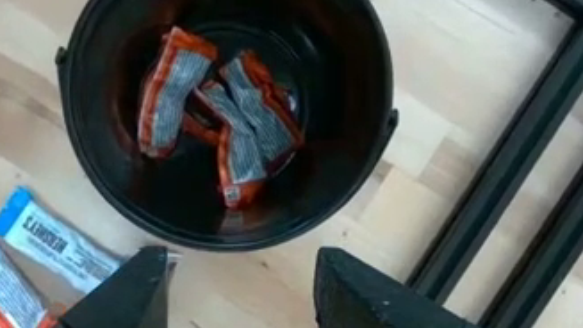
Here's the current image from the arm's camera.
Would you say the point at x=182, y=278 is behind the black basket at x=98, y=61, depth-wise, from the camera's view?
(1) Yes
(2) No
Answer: 1
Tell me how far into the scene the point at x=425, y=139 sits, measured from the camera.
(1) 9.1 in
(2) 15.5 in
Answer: 2
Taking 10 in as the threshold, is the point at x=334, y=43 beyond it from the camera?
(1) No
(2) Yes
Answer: 2
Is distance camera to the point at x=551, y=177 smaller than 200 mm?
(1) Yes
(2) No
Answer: 2
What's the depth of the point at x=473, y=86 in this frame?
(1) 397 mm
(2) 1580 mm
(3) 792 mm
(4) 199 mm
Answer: 1
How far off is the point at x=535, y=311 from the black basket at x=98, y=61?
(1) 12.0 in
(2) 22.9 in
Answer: 1
